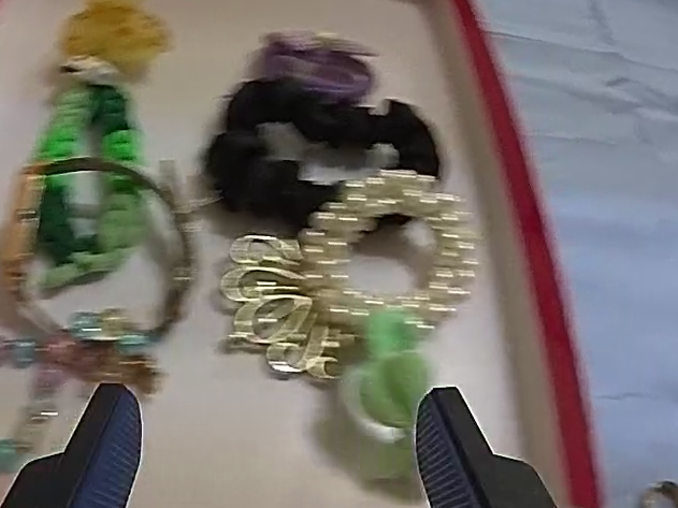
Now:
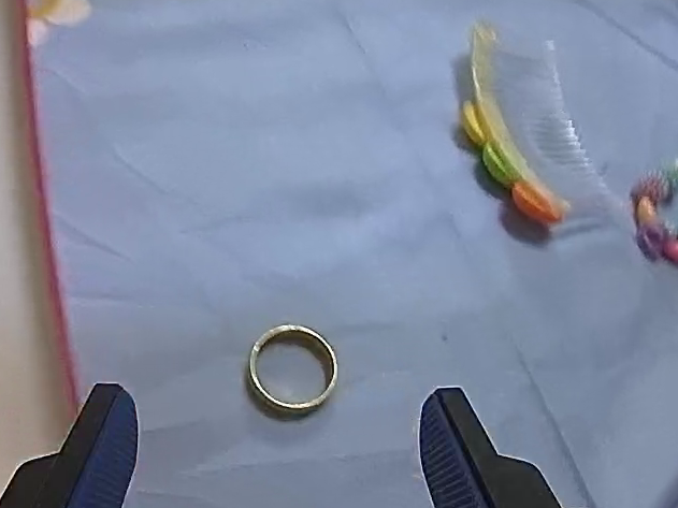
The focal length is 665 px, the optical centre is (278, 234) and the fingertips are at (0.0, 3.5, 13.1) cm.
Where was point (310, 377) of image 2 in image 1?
out of view
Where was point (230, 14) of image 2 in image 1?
[623, 218]
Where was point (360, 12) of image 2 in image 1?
out of view
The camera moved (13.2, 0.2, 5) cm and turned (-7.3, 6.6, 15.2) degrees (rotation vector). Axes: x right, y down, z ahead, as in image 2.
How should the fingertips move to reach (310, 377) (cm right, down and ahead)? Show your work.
Match in image 1: out of view, so can't triangulate
Estimated depth ≈ 17.3 cm
Right of the camera = (x - centre x) × depth / focal length = (310 - 278) × 17.3 / 665 = 0.8 cm
Down from the camera = (y - centre y) × depth / focal length = (377 - 234) × 17.3 / 665 = 3.7 cm
From the fingertips = (right, down, depth) - fingertips = (0.8, 3.7, 17.3) - (0.0, 3.5, 13.1) = (0.8, 0.2, 4.2) cm
Would closing now pinch that exact spot? no
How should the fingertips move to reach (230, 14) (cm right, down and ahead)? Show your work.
Match in image 1: (623, 218)
Lens distortion: too large to triangulate
Estimated depth ≈ 23.4 cm
Right of the camera ≈ -1.8 cm
Down from the camera ≈ -8.1 cm
From the fingertips = (right, down, depth) - fingertips = (-1.8, -8.1, 23.4) - (0.0, 3.5, 13.1) = (-1.8, -11.6, 10.3) cm
Would closing now pinch that exact spot? no
